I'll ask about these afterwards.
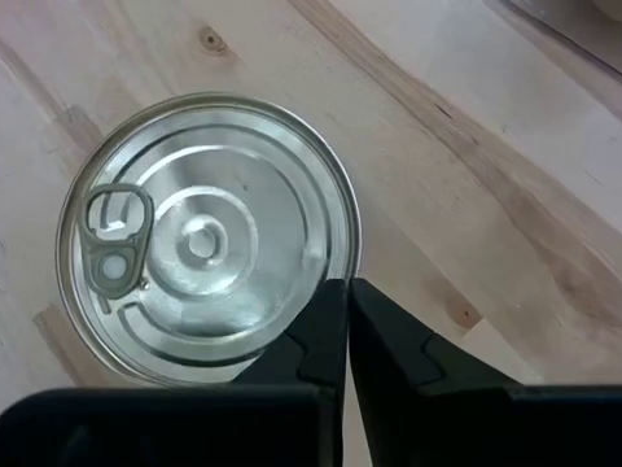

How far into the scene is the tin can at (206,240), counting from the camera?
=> 5.1 inches
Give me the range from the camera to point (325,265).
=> 5.1 inches
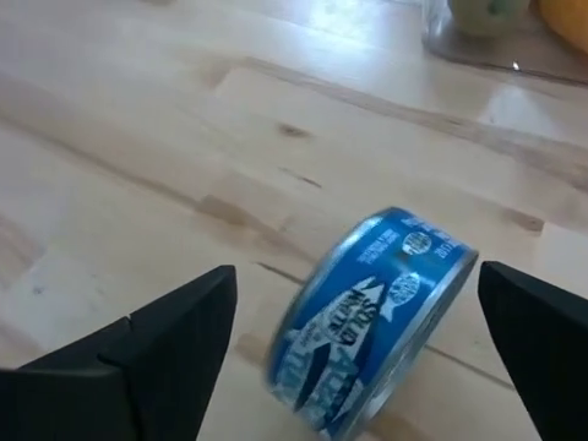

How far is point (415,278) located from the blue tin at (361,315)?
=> 0.7 inches
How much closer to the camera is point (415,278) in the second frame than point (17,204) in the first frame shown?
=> 2.6 inches
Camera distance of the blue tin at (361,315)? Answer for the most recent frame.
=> 4.3 inches
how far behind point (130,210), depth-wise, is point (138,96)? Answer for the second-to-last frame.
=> 2.0 inches
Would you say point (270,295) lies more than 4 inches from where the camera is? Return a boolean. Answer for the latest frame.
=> true
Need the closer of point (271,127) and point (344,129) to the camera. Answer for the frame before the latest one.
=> point (271,127)
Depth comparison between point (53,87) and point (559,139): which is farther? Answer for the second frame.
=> point (53,87)
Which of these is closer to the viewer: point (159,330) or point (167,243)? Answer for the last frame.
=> point (159,330)
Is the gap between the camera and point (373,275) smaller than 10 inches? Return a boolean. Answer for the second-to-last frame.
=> true
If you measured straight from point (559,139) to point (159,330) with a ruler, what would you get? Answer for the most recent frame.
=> 9.4 inches
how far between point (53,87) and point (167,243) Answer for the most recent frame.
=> 6.8 inches
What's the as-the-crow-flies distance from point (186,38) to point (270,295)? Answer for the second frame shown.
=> 8.6 inches
